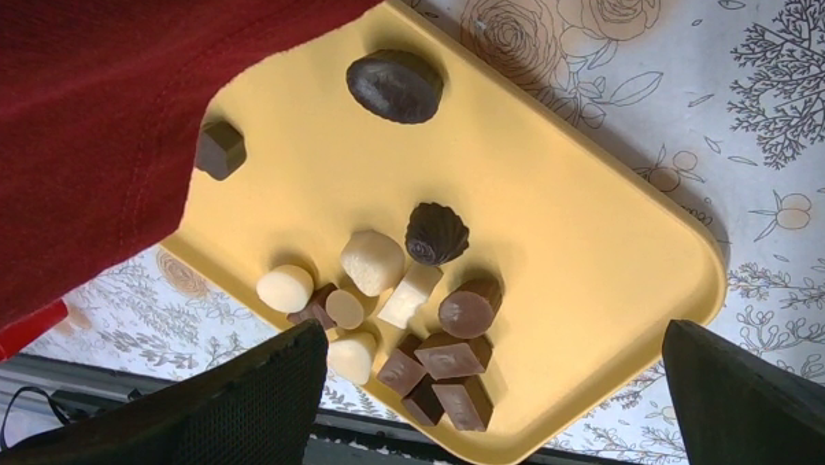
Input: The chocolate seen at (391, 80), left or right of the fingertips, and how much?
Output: Roughly 3.9 centimetres to the left for the chocolate seen at (391, 80).
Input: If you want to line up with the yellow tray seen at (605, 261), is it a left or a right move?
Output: The answer is right.
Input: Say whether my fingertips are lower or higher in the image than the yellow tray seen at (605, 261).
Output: The fingertips are lower in the image.
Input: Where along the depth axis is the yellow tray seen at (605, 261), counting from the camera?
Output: Maybe 25.2 centimetres.
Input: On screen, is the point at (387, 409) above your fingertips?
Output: No.
